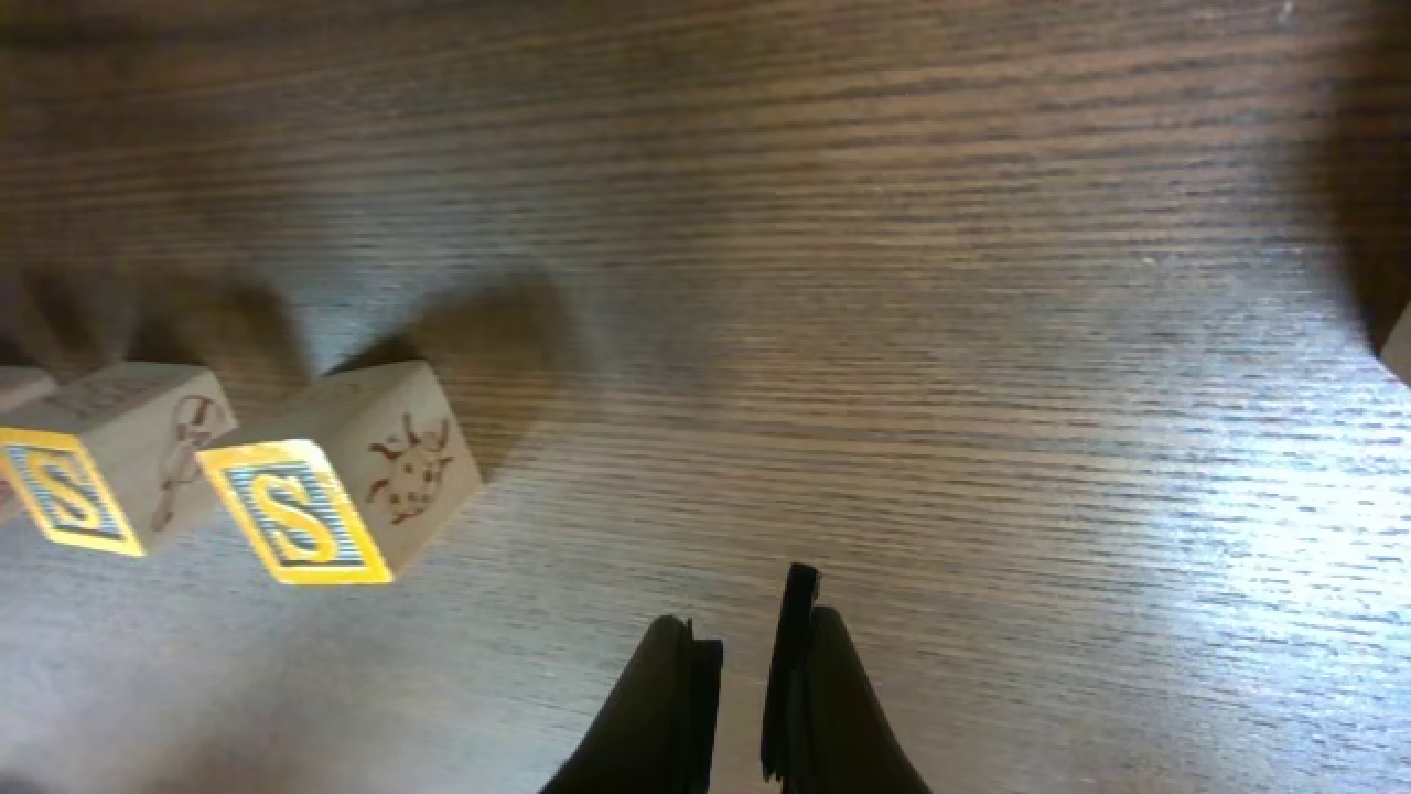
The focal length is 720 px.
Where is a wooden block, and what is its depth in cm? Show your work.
Pixel: (345, 475)
Edges: (252, 542), (454, 421)
Apparent span = √((454 - 252)² + (542 - 421)²) = 235 px
True span ≈ 4.3 cm
Distance = focal length · true span / apparent span = 720 · 4.3 / 235 = 13.2 cm
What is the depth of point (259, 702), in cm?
23.1
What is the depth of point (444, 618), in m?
0.179
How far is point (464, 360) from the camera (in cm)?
13.8
